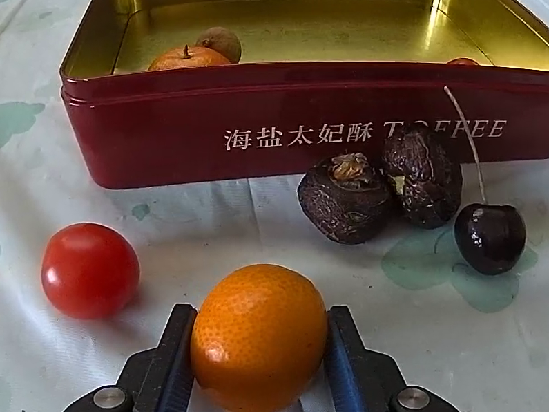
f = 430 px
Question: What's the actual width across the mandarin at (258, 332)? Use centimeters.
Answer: approximately 3.3 centimeters

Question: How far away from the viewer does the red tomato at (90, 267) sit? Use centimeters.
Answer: approximately 11.6 centimeters

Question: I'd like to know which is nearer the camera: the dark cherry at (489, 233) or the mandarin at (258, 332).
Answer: the mandarin

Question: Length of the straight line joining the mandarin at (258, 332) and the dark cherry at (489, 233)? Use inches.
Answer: approximately 3.5 inches

